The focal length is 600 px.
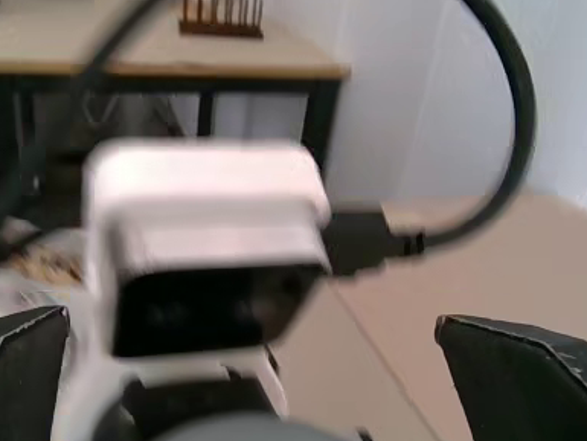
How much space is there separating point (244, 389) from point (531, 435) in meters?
0.079

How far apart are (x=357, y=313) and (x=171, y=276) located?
0.462 metres

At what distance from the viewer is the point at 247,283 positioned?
0.122 metres

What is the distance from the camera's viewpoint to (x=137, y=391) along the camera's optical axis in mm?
140

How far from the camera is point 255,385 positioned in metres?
0.150

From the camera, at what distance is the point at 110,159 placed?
0.127 meters

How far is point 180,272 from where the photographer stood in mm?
112

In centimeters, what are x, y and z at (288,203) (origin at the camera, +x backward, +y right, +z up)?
(-11.8, -0.1, 0.3)

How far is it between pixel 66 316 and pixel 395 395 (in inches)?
16.06

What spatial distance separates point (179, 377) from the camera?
146 millimetres

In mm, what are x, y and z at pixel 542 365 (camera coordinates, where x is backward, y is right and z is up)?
(-80, 31, -18)

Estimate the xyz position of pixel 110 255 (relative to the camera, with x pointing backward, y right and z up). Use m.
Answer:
(-0.113, -0.035, -0.007)

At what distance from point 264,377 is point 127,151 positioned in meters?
0.068

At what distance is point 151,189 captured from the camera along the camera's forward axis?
110 mm

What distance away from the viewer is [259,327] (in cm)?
14.1

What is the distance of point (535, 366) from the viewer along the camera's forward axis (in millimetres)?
81
